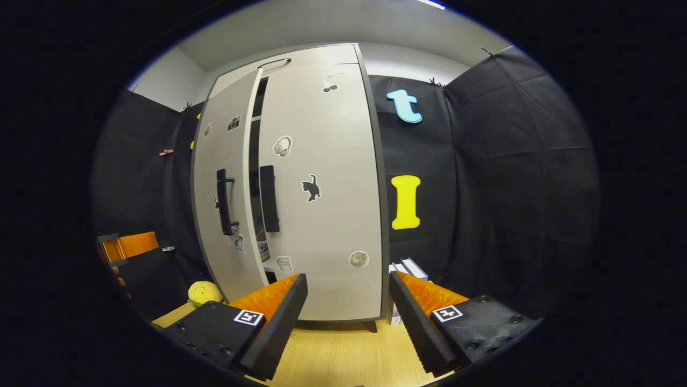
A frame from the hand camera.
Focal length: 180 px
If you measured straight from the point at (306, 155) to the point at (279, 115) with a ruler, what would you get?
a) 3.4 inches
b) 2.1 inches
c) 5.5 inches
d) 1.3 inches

c)

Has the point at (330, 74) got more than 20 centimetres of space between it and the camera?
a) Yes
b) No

a)

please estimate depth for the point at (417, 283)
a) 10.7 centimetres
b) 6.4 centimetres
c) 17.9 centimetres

a)

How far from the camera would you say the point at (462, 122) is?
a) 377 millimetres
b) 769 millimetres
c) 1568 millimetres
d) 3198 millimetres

b)

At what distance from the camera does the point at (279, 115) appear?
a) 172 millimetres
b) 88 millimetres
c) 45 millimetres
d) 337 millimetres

d)

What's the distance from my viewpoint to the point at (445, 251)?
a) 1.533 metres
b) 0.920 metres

b)

